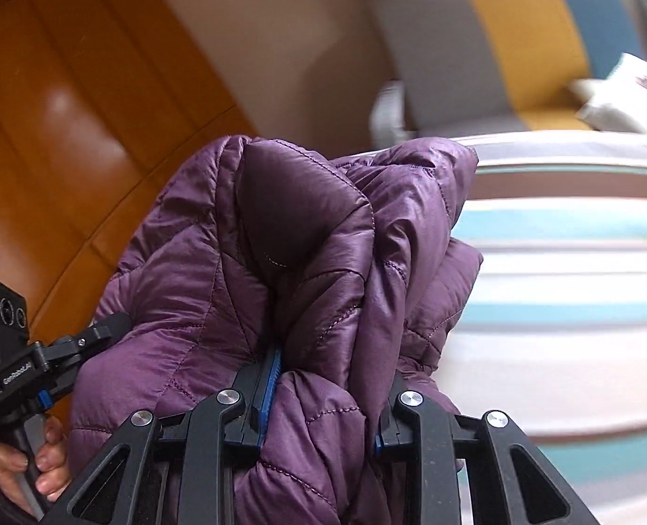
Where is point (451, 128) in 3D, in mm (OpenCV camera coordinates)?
(424, -447, 815)

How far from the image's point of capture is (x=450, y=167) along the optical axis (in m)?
0.14

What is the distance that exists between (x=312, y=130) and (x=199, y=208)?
1390 millimetres

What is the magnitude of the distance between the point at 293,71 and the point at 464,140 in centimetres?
118.4

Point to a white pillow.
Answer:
[638,101]

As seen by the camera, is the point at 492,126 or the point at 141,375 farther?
the point at 492,126

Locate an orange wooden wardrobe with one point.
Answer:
(47, 139)

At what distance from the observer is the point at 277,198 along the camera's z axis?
139 millimetres

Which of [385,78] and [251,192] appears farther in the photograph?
[385,78]

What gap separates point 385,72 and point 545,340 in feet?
4.18

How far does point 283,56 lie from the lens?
1125 mm

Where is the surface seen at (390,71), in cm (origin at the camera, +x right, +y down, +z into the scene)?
(29.3, -83.7, 103.8)

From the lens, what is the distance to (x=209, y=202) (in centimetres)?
17.1

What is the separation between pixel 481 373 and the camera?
0.15 metres

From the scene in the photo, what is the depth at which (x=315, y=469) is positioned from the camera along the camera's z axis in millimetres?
70

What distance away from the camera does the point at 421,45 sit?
2.384 ft

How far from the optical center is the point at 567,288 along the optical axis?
0.15 meters

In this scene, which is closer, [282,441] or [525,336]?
[282,441]
